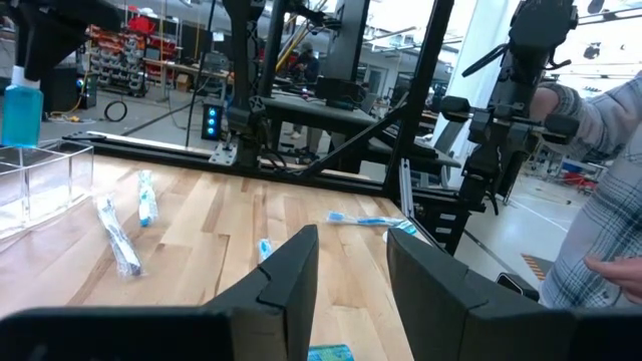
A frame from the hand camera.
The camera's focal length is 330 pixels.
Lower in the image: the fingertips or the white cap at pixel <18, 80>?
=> In the image, the fingertips appear lower than the white cap at pixel <18, 80>.
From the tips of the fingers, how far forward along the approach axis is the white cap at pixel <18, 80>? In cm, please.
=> It's 27 centimetres.
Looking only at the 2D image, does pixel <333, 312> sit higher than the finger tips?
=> No.
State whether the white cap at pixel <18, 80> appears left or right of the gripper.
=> Looks like left.
